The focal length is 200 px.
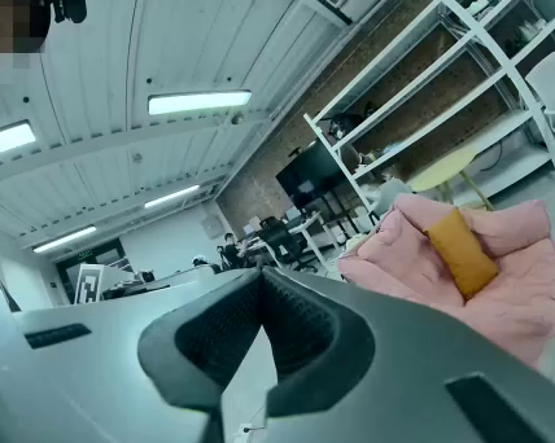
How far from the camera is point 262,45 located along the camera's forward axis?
5.568 ft

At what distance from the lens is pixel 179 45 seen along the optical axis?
118.1 centimetres

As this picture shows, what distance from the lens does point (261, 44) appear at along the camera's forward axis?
5.472ft

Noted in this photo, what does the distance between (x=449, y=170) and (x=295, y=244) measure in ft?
7.79

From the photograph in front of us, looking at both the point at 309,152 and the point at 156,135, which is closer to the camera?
the point at 156,135

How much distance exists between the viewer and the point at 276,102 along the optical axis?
3193mm

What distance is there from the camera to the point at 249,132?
3785mm

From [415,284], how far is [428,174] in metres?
1.18

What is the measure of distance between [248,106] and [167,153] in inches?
61.67

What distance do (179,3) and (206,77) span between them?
95.2cm

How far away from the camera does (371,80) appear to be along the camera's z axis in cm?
192.9

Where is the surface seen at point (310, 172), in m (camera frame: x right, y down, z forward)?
(0.515, -0.733, 2.932)

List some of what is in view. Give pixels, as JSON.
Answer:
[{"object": "pillow", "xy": [459, 250]}]

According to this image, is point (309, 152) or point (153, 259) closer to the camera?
point (309, 152)

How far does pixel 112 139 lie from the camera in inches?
65.52

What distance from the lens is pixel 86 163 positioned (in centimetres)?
180.5

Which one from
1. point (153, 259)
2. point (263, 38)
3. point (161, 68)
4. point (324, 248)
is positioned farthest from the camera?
point (153, 259)

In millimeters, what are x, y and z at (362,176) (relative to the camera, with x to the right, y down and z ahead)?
(1209, -594, 2623)
